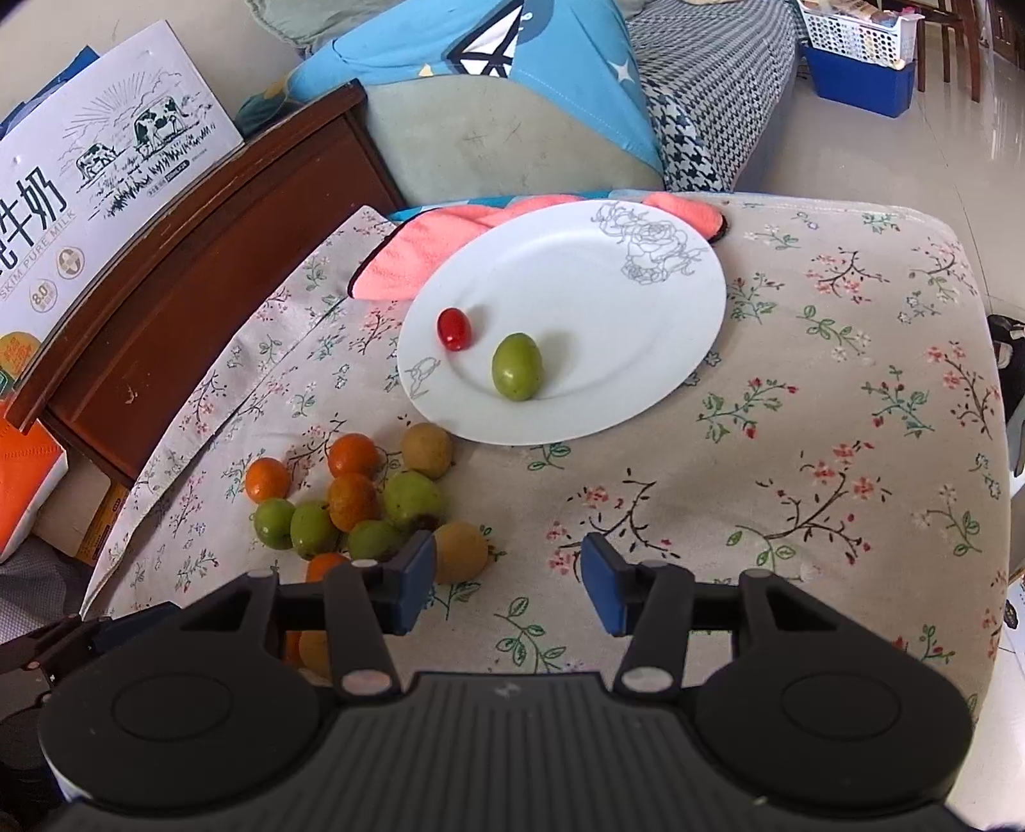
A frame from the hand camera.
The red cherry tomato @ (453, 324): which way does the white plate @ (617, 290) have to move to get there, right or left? left
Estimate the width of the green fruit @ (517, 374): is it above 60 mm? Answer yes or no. no
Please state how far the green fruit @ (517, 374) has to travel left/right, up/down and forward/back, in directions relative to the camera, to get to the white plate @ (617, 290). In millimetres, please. right 61 mm, up 56 mm, forward 37 mm
